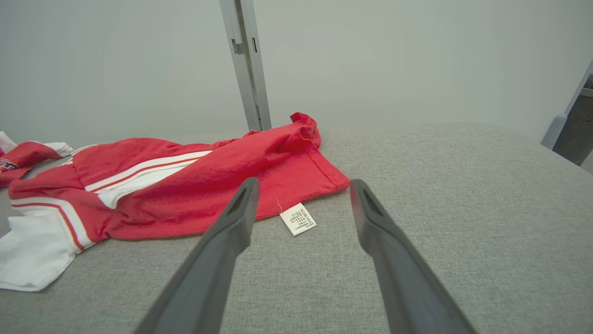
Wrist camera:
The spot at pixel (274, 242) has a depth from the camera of 0.212 metres.
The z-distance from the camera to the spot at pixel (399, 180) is 0.271 metres.
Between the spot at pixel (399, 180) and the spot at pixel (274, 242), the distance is 0.163 metres.
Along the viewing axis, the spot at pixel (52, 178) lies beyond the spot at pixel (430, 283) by 0.204 metres.
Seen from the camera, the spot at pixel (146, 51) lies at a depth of 0.619 metres.
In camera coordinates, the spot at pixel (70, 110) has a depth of 0.714 metres.
